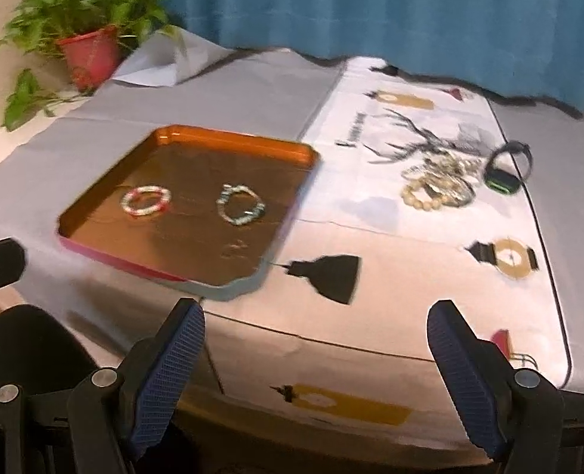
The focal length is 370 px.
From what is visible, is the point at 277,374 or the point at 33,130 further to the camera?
the point at 33,130

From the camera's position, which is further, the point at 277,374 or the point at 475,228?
the point at 475,228

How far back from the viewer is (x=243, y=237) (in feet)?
1.182

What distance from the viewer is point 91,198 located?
1.322ft

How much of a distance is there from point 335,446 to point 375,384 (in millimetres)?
421

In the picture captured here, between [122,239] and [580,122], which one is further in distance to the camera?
[580,122]

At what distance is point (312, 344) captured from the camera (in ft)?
0.911

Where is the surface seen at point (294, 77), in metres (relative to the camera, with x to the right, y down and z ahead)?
(0.004, -0.331, 0.715)

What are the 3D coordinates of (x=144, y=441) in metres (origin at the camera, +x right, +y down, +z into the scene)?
(-0.034, 0.047, 0.070)

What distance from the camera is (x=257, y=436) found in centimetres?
66.8

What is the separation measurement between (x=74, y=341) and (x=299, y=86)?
58.9cm

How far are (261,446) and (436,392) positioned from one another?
0.524 m

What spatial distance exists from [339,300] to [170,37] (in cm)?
66.6

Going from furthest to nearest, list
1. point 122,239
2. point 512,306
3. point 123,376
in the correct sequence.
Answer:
point 122,239
point 512,306
point 123,376

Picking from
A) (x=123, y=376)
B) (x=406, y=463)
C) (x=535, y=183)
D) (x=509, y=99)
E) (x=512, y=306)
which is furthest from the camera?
(x=509, y=99)

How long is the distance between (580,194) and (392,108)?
1.150ft

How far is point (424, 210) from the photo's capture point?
387mm

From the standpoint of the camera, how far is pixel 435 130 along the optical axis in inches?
21.11

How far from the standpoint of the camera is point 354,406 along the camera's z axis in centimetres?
31.6

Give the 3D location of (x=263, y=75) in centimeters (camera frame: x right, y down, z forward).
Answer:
(-6.4, -34.2, 72.8)

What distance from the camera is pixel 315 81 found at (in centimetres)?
69.6

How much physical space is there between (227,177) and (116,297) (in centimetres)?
19.8

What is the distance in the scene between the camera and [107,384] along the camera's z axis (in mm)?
75
